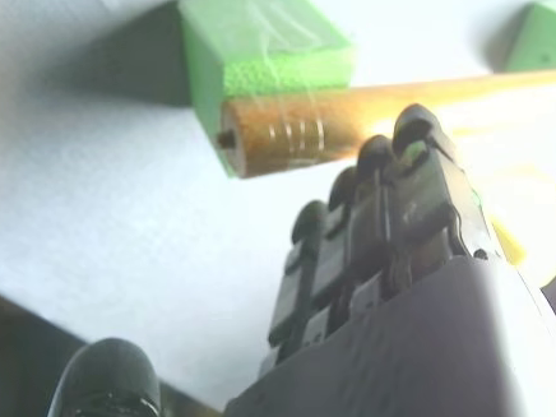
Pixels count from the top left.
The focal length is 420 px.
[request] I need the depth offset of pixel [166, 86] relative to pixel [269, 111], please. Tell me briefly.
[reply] Around 0.069m deeper.
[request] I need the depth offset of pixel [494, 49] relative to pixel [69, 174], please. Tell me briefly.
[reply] Around 0.067m deeper.
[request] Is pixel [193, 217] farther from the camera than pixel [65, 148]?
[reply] Yes.
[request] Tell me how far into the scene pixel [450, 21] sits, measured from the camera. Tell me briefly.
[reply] Around 0.281m.
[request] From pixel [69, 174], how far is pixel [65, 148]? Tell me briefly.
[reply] Straight line: 0.016m.
